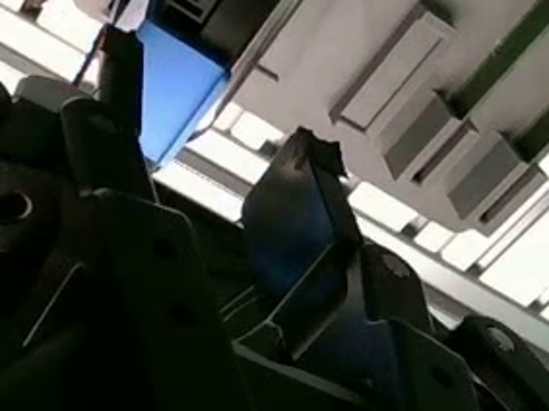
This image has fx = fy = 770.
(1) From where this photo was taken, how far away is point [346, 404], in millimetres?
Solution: 93
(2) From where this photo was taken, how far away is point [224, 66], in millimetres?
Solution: 156
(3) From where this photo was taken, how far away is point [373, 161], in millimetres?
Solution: 341
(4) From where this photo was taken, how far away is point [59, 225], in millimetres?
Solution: 104
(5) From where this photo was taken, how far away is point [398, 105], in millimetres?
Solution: 320
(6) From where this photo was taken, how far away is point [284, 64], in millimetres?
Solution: 309
